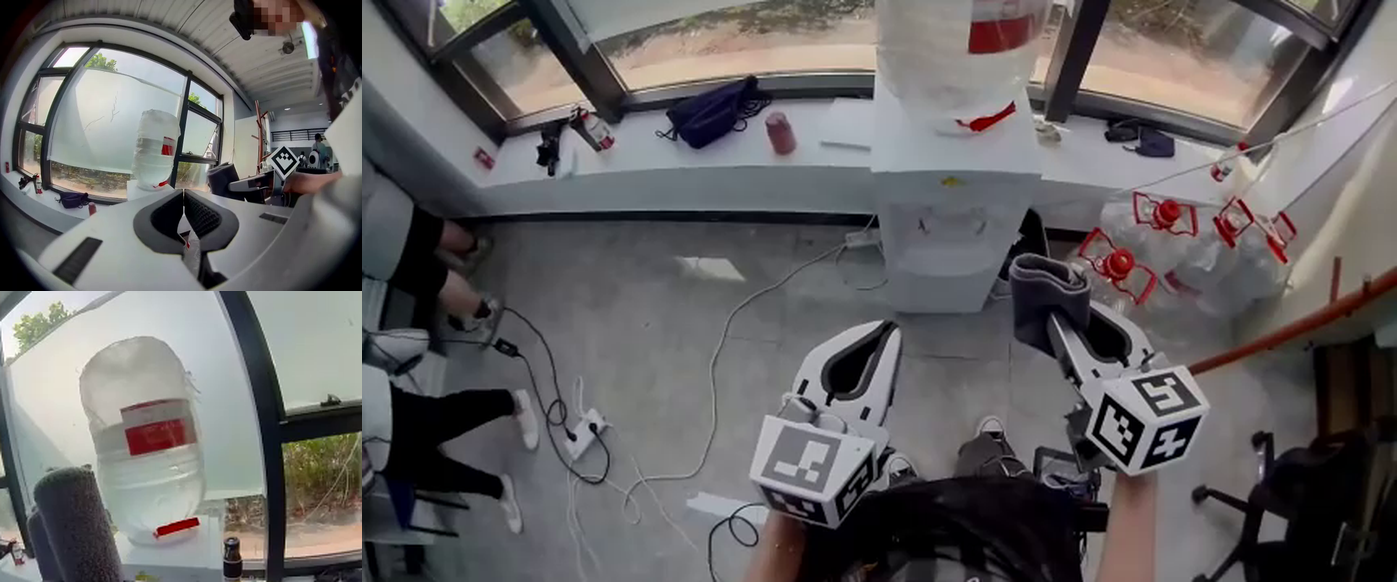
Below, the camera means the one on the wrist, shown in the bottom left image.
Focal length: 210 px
Prompt: how about the cloth at (84, 575), is it farther than 20cm from the camera
(yes/no)
Response: no

Prompt: Please give distance of the bottle at (151, 453) from the cloth at (84, 575). Give it in centimeters. Roughly is fine. Leave out the unit.
Response: 36

Prompt: How far away does the surface at (35, 368) sit from the point where this was shot? Give it in centimeters. Roughly is fine. Leave out the unit.
Response: 124

